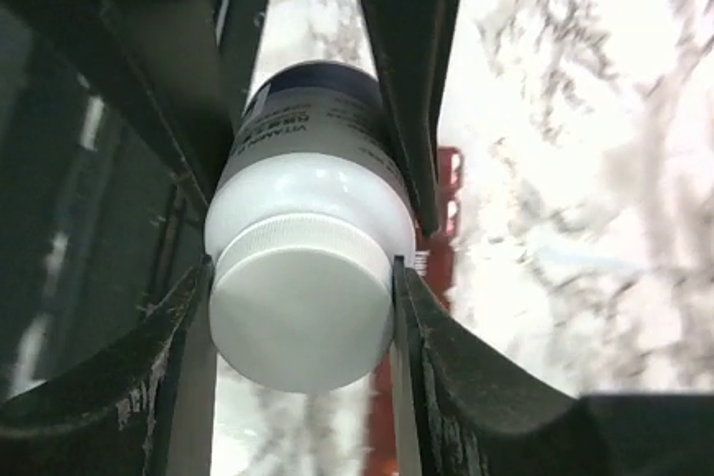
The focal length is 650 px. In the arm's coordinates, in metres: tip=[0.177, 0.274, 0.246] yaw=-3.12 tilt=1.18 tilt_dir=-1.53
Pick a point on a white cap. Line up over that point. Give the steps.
White cap: pixel (297, 311)
Going straight down, the gripper lands at: (308, 285)
Offset right in the image: about 0.000 m
Offset up in the image: about -0.009 m
Image right, in the arm's axes = (cos(yaw), sin(yaw)) = (cos(-3.12), sin(-3.12)) = (-1.000, -0.022)
Image up, in the arm's axes = (-sin(yaw), cos(yaw)) = (0.022, -1.000)
Move = offset right * image right + offset up * image up = 0.000 * (-1.000, -0.022) + (-0.009) * (0.022, -1.000) = (0.000, 0.009) m
New position = tip + move = (0.177, 0.274) + (0.000, 0.009) = (0.177, 0.283) m
Distance to move = sqrt(0.000^2 + 0.009^2) = 0.009 m
Lined up to begin with (within 0.02 m)? 0.009 < 0.02, so yes
